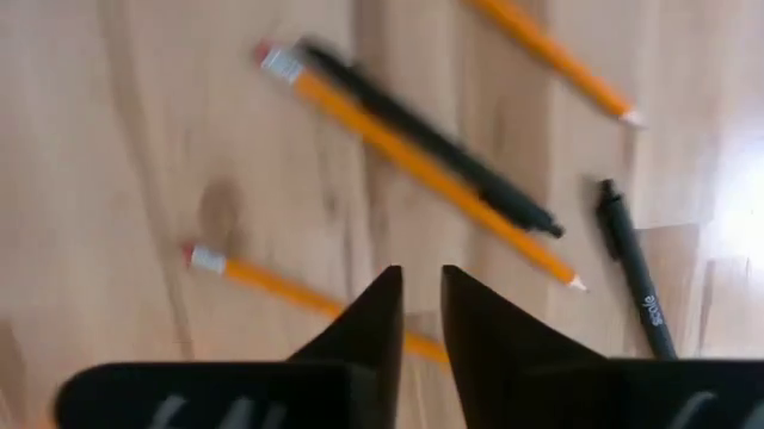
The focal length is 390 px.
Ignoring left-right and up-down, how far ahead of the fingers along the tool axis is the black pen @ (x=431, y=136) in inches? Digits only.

2.9

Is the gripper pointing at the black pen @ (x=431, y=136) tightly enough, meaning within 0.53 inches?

No.

